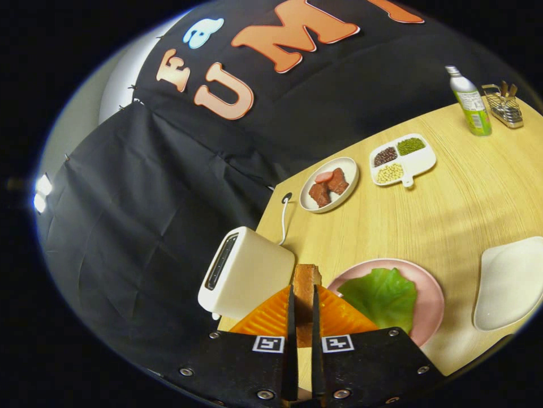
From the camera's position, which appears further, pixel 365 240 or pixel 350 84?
pixel 350 84

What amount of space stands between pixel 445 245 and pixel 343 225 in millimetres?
231

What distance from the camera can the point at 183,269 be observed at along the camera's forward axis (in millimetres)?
829

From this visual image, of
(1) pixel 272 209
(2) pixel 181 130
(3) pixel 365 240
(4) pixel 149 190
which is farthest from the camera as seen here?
(2) pixel 181 130

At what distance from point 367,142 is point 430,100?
307 mm

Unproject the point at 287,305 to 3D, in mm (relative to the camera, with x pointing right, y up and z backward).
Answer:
(8, -77, -106)

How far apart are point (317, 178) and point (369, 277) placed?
37.4 centimetres

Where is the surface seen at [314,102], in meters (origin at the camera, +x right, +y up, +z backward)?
(0.139, 0.438, -0.584)

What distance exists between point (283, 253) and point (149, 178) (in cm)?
93.2

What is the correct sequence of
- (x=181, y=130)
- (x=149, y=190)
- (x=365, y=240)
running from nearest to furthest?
1. (x=365, y=240)
2. (x=149, y=190)
3. (x=181, y=130)

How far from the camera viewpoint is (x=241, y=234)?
1.171ft

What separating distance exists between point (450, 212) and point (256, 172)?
1005 millimetres

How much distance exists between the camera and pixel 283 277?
374 millimetres

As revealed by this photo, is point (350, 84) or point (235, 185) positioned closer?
point (350, 84)

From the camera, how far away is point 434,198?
8.89 inches

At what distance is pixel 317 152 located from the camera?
815 mm

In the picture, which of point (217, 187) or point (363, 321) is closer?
point (363, 321)

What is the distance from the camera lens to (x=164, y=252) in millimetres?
815

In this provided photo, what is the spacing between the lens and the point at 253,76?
0.561 metres

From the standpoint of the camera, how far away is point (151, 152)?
928 millimetres

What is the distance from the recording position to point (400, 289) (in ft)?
0.570

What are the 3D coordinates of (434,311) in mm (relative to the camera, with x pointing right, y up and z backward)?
(180, -145, -114)

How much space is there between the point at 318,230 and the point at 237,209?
2.370ft
